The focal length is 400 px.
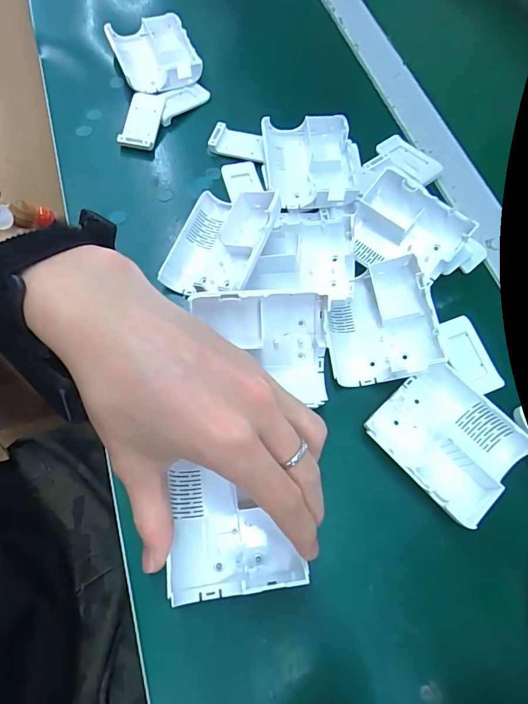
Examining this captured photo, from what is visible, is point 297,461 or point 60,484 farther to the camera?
point 60,484

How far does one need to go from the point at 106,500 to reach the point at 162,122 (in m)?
0.348

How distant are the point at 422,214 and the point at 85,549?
1.285 ft

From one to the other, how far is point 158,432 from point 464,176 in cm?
33.8

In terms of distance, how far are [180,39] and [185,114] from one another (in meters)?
0.084

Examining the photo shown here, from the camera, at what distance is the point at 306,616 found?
21.8 cm

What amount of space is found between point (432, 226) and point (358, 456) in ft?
0.579

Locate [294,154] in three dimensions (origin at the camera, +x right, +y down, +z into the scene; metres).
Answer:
(0.025, -0.164, 0.334)

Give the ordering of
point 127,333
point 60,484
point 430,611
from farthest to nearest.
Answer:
point 60,484
point 430,611
point 127,333

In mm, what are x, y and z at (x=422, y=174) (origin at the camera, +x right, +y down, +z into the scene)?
(132, -148, 338)

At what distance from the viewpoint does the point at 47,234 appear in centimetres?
18.6

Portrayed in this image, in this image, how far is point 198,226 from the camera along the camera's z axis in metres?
0.299

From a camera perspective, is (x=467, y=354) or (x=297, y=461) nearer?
(x=297, y=461)

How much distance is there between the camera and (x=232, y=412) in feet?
0.536

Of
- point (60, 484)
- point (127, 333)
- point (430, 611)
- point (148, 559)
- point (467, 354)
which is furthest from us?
point (60, 484)

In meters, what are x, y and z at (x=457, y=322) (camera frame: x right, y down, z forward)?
(0.136, -0.020, 0.283)

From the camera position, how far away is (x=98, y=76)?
376 millimetres

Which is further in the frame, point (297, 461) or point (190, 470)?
point (190, 470)

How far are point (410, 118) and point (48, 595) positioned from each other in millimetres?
502

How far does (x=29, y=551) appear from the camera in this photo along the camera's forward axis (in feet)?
1.052

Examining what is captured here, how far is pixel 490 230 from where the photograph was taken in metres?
0.326

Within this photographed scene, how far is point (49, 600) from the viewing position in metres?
0.303

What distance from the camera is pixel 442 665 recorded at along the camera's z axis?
0.210 meters
